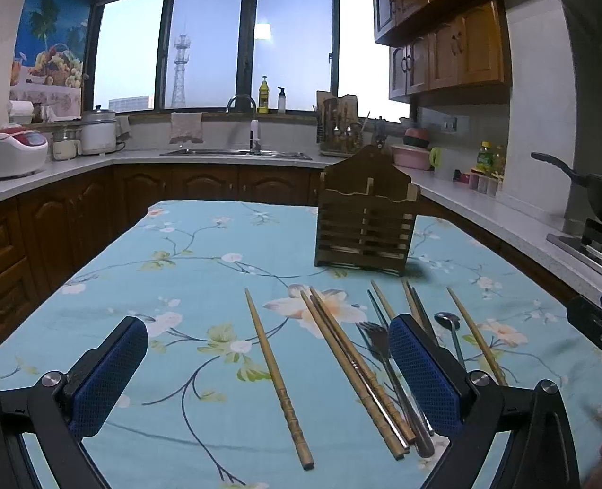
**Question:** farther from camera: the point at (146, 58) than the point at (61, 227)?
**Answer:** yes

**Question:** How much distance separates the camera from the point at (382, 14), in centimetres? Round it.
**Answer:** 148

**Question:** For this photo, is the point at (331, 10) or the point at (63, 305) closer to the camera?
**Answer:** point at (63, 305)

